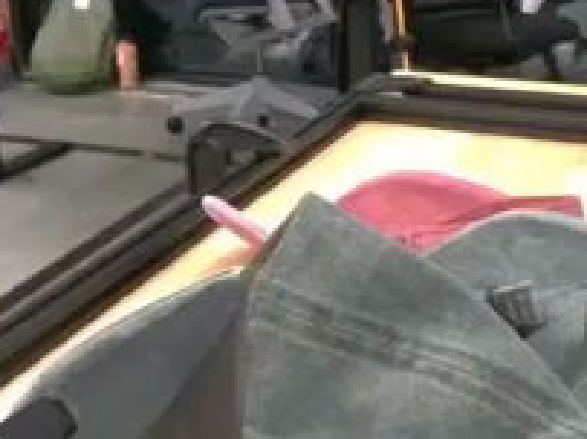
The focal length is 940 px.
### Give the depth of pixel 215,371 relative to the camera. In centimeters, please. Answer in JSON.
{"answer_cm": 8.8}

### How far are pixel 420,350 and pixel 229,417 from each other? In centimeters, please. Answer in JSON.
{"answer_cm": 21.4}

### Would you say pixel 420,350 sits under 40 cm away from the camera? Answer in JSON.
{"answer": true}

